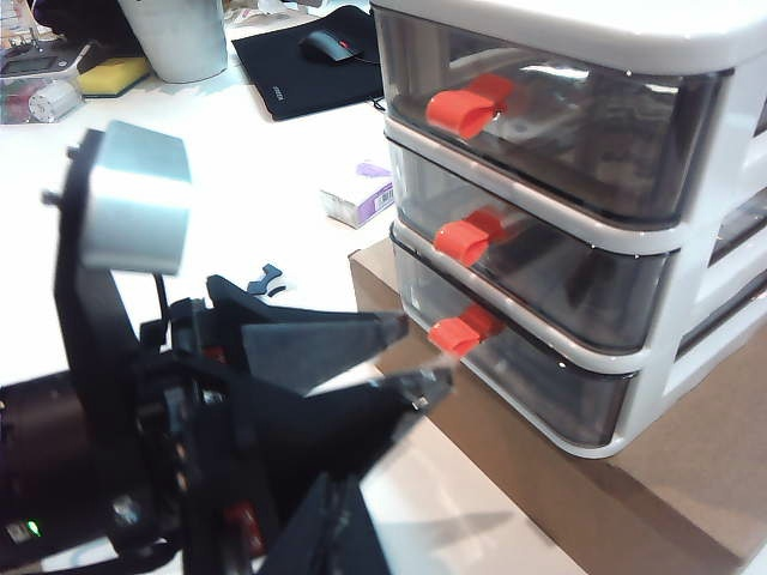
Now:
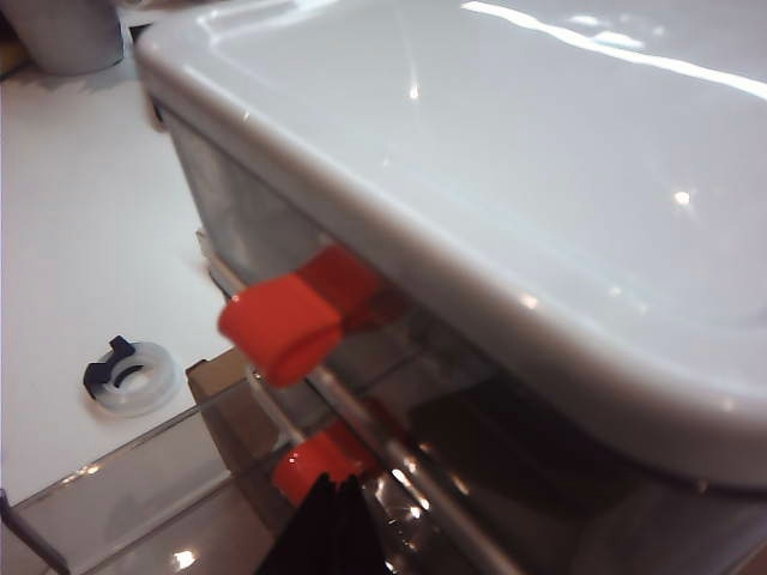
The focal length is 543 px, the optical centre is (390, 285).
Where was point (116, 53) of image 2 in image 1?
[222, 63]
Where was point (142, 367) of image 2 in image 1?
[285, 287]
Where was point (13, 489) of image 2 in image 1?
hidden
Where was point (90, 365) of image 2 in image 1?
[250, 283]
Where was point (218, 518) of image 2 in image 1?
hidden
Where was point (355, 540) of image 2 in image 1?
on the gripper
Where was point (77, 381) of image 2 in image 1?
hidden
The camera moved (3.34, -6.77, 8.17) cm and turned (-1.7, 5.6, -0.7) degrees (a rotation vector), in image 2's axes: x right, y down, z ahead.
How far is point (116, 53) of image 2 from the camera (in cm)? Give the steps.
Match in image 1: (222, 63)
Lens distortion: small
With the camera's turn undone = (222, 63) rotated by (1.7, -5.6, 0.7) degrees = (162, 33)
Shift in x = 162 - 116 = 46 px
Pixels from centre = 162 - 390 = -228 px
Depth = (focal length × move right - pixels from centre × move ahead) / shift = (543 × 3.34 - (-228) × 8.17) / 46 = (1813.62 - (-1862.76)) / 46 = 3676.38 / 46 = 79.9 cm
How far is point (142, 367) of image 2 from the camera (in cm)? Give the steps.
Match in image 1: (285, 287)
Lens distortion: small
With the camera's turn undone = (285, 287) rotated by (1.7, -5.6, 0.7) degrees = (229, 269)
Shift in y = 269 - 367 = -98 px
Pixels from centre = 269 - 285 = -16 px
Depth = (focal length × move down - pixels from centre × move ahead) / shift = (543 × (-6.77) - (-16) × 8.17) / (-98) = (-3676.11 - (-130.72)) / (-98) = -3545.39 / (-98) = 36.2 cm
